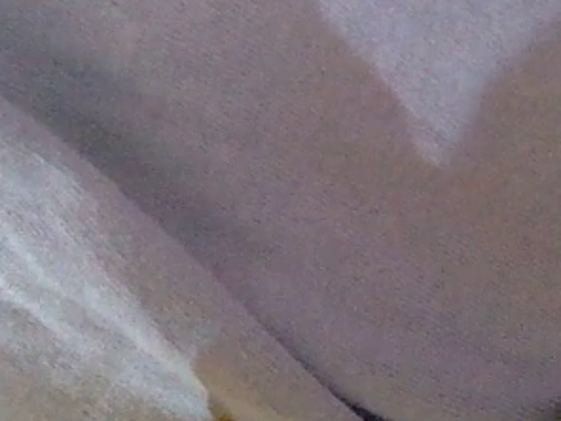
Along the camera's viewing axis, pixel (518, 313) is 0.090 m out.
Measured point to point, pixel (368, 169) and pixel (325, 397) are 0.029 m apart.
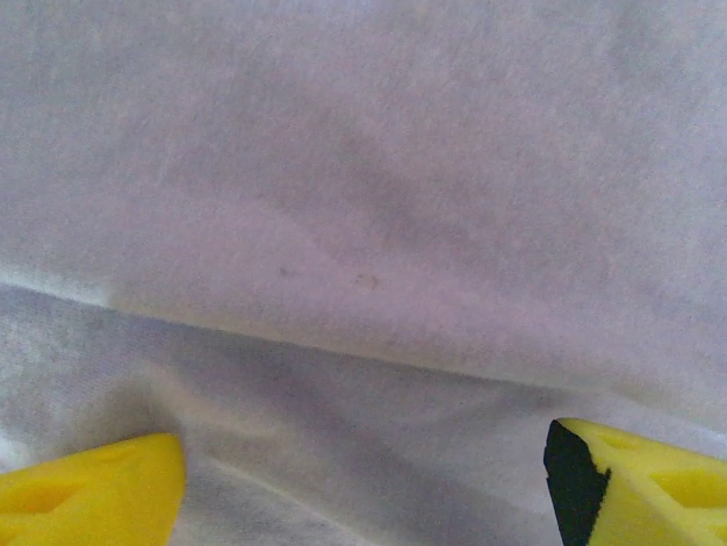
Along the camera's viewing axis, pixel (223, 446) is 0.100 m out.
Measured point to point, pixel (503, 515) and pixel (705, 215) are 0.083 m apart.
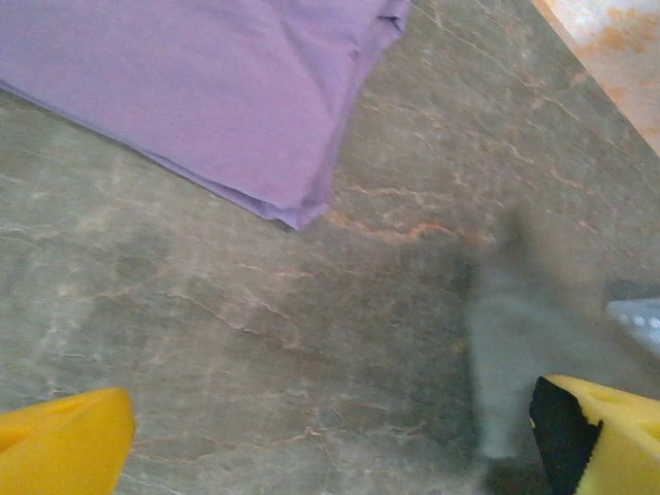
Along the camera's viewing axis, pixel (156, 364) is 0.261 m out.
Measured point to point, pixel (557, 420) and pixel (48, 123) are 0.285 m apart.
